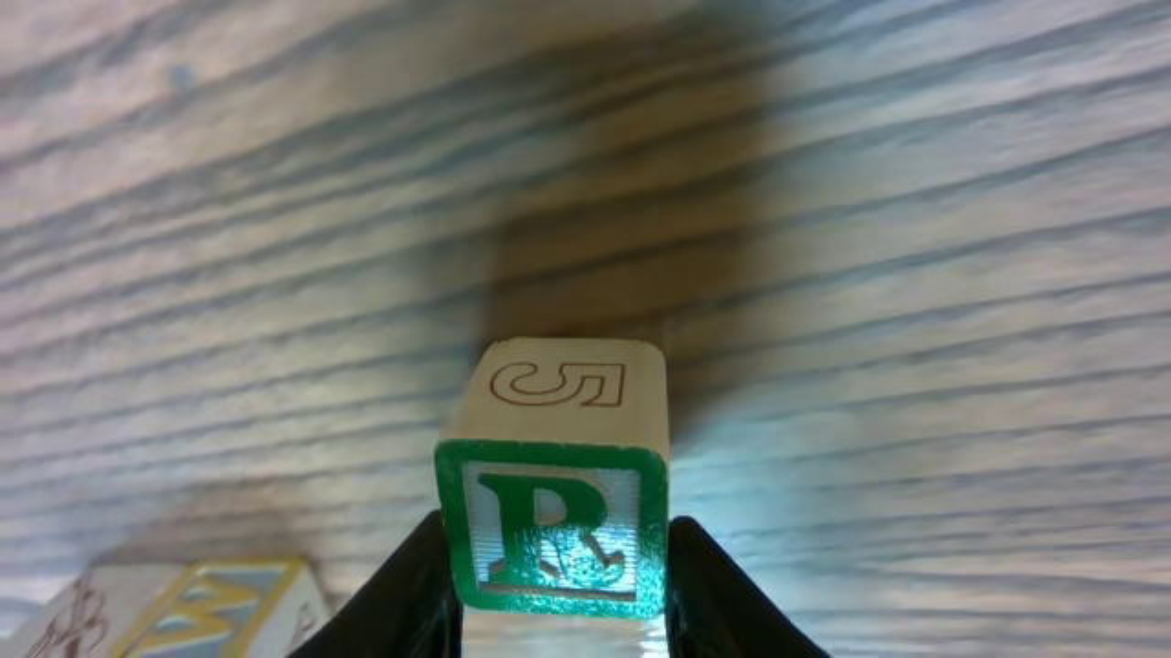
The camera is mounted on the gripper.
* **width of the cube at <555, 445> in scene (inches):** 1.2
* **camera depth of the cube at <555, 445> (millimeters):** 75
